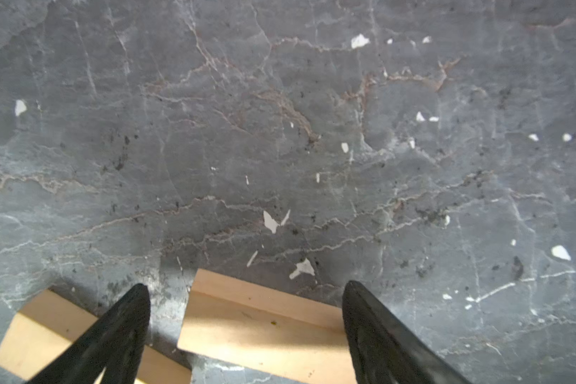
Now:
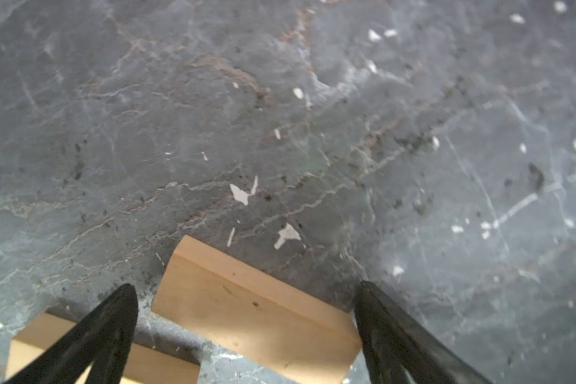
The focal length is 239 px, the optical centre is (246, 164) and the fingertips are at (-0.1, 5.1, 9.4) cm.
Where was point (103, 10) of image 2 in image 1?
[187, 21]
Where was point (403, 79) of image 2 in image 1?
[434, 160]
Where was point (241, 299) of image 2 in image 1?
[259, 320]
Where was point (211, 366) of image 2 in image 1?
[202, 373]
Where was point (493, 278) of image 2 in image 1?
[466, 344]
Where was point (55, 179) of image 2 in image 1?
[95, 164]
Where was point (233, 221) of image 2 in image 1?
[258, 245]
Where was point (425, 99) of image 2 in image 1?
[448, 182]
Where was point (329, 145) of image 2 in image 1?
[359, 199]
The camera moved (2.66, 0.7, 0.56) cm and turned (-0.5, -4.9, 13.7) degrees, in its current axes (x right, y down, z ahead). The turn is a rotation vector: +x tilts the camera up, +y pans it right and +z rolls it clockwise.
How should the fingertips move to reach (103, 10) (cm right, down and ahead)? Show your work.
Match in image 1: (187, 21)
Lens distortion: small
Without the rotation = (187, 21) rotated by (0.5, 4.9, -13.7) degrees = (176, 37)
Parallax in x = 176 - 103 = 73 px
Pixels from centre = 176 - 246 = -70 px
Depth = (focal length × move right - pixels from centre × move ahead) / parallax = (239 × 2.66 - (-70) × 0.56) / 73 = (635.74 - (-39.2)) / 73 = 674.94 / 73 = 9.2 cm
Right of the camera ≈ -5.6 cm
Down from the camera ≈ -5.6 cm
From the fingertips = (right, down, depth) - fingertips = (-5.6, -5.6, 9.2) - (-0.1, 5.1, 9.4) = (-5.5, -10.7, -0.2) cm
Is that point where the fingertips would close? no
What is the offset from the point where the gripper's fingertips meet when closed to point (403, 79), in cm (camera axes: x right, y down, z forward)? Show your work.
Match in image 1: (434, 160)
Lens distortion: small
Without the rotation = (434, 160) rotated by (0.5, 4.9, -13.7) degrees = (462, 107)
Parallax in x = 462 - 403 = 59 px
Pixels from centre = 462 - 246 = 216 px
Depth = (focal length × move right - pixels from centre × move ahead) / parallax = (239 × 2.66 - 216 × 0.56) / 59 = (635.74 - 120.96) / 59 = 514.78 / 59 = 8.7 cm
Right of the camera ≈ 5.7 cm
Down from the camera ≈ -2.9 cm
From the fingertips = (right, down, depth) - fingertips = (5.7, -2.9, 8.7) - (-0.1, 5.1, 9.4) = (5.8, -8.0, -0.7) cm
Is that point where the fingertips would close? no
